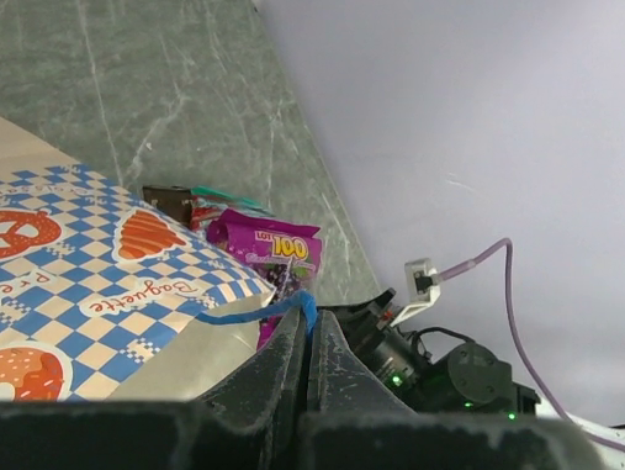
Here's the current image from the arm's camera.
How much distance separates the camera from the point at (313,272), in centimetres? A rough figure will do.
56 centimetres
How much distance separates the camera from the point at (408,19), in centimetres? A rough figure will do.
78 centimetres
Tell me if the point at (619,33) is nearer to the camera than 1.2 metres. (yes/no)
yes
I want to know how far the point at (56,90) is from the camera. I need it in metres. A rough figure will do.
0.56 metres
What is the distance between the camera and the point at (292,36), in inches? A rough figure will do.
36 inches
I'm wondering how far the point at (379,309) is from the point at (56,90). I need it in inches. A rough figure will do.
17 inches
